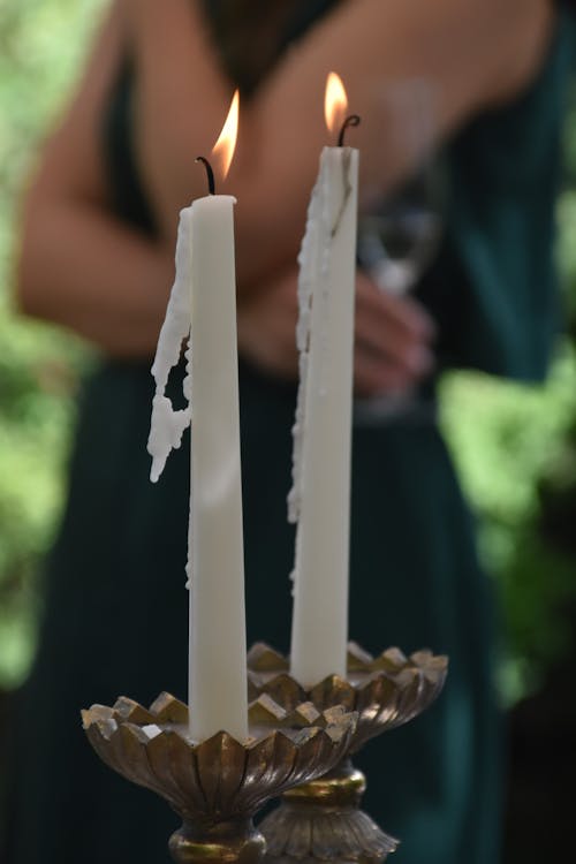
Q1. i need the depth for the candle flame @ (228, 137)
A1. 996 mm

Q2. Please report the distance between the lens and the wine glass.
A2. 1635 mm

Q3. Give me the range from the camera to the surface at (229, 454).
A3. 944 mm

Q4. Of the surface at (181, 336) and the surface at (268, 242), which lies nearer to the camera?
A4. the surface at (181, 336)

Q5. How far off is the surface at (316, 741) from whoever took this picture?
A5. 934 mm

